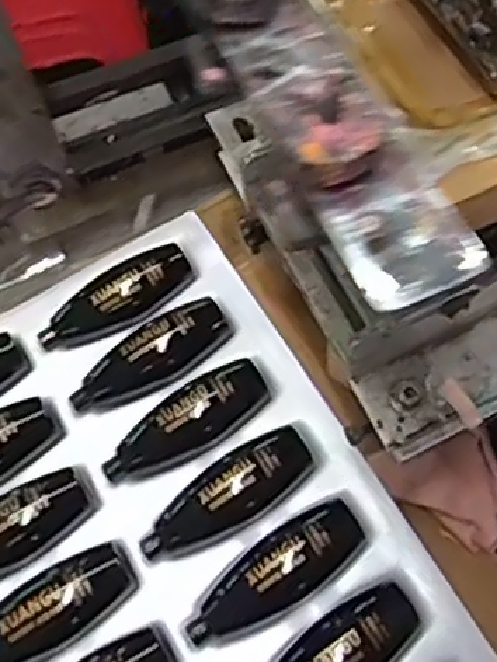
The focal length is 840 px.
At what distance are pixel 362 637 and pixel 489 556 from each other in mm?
94

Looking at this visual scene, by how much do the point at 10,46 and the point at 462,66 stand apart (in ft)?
0.912

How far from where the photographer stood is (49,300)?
571 millimetres

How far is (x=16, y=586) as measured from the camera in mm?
493

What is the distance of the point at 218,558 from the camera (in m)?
0.485

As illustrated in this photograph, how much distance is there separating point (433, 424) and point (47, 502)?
231 millimetres

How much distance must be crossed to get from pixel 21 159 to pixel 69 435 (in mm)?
172

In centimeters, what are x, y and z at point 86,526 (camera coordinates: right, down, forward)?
(-8.8, 10.7, 50.1)

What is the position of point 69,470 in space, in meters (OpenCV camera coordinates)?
(-0.099, 0.076, 0.503)

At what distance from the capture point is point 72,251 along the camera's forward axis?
0.627 meters

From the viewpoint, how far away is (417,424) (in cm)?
36.1

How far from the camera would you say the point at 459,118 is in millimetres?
272

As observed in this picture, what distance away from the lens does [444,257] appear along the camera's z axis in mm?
214

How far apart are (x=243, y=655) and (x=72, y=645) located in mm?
89

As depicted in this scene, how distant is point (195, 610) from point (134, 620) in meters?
0.032

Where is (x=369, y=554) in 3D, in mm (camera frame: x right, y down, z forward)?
(67, 120, 469)

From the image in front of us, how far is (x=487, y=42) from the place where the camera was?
0.255m

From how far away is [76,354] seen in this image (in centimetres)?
55.4
